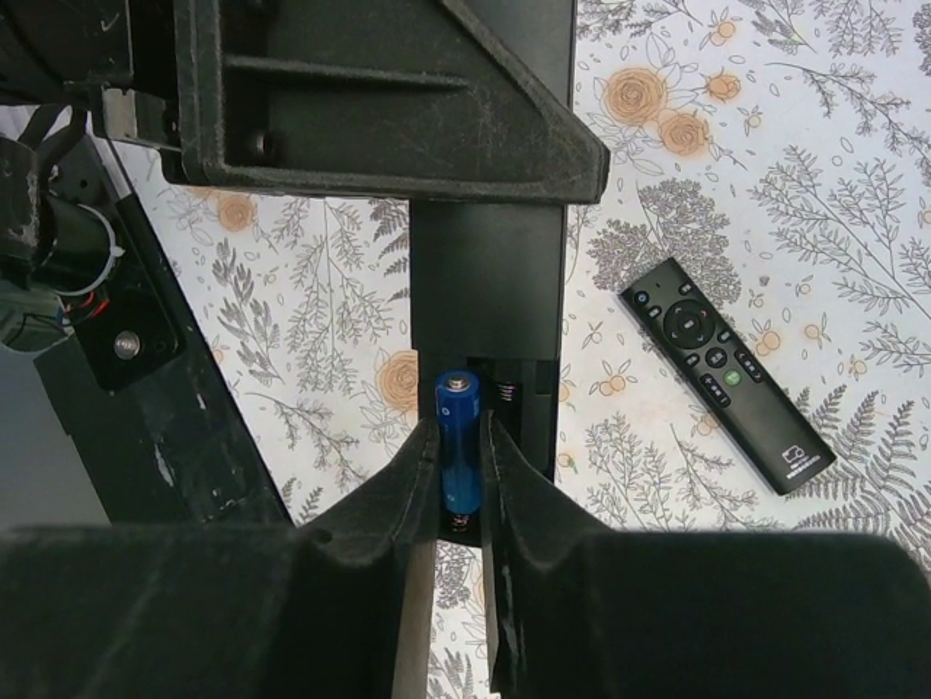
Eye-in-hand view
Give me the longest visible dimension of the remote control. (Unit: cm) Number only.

14.9

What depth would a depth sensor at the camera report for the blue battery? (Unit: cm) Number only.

13.5

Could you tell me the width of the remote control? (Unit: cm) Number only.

3.9

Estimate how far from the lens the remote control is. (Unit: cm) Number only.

33.8

